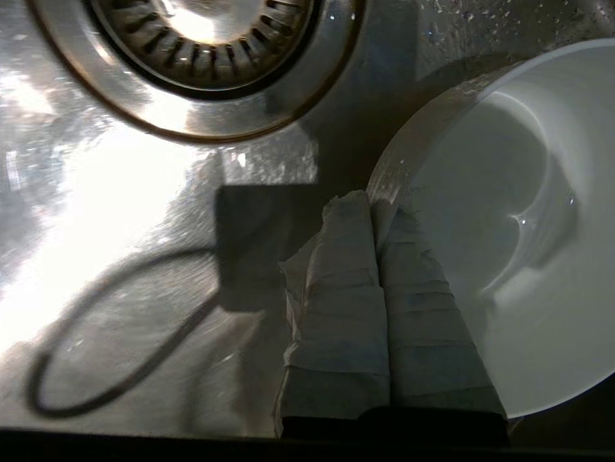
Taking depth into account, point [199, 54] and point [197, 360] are 131 millimetres apart.
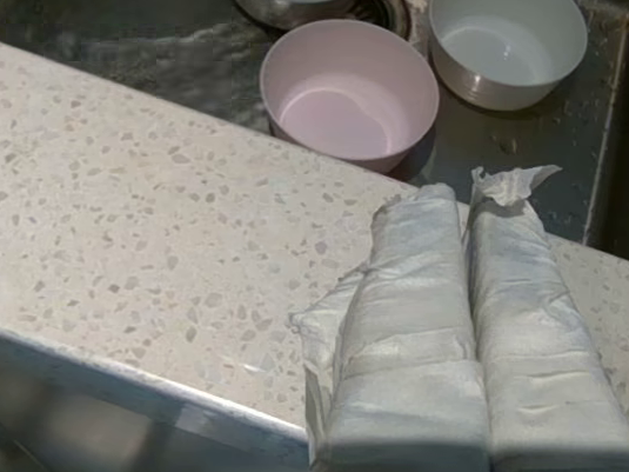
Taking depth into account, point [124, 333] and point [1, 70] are 110 millimetres apart.
